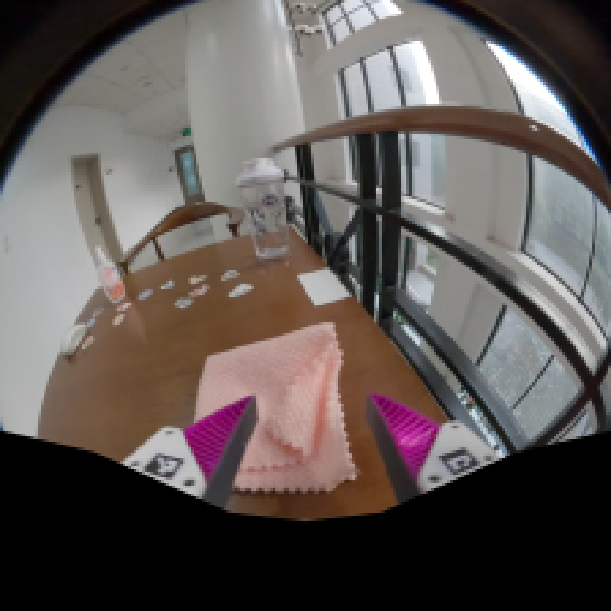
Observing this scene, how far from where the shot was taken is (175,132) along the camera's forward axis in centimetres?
435.4

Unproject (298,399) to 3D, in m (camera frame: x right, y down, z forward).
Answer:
(-0.006, 0.078, 0.187)

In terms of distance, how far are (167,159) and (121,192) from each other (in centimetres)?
330.3

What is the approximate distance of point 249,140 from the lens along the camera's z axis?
48.01 inches

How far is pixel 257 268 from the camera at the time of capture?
47.4cm

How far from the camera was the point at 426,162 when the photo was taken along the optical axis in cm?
308.1

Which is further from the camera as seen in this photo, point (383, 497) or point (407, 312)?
point (407, 312)

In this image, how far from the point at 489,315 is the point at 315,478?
9.092ft

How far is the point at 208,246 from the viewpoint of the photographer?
632 millimetres

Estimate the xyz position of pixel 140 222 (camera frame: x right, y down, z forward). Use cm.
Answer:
(-318.7, -158.9, 356.1)

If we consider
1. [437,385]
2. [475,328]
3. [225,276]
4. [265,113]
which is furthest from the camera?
[475,328]

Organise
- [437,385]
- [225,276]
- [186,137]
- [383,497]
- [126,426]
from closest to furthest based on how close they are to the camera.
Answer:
[383,497], [126,426], [437,385], [225,276], [186,137]

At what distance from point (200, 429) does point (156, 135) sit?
268.73 inches

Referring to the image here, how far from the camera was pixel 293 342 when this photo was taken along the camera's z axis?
231mm

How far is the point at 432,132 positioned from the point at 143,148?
19.720ft

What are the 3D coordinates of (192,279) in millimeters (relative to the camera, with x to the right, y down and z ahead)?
(-249, -55, 480)

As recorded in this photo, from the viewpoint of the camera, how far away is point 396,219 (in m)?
0.402

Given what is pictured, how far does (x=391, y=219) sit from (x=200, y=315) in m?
0.386

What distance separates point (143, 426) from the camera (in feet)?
0.659

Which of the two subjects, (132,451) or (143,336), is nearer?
(132,451)

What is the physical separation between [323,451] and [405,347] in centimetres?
39.6

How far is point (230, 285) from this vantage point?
1.425 feet

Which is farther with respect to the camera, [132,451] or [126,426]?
[126,426]
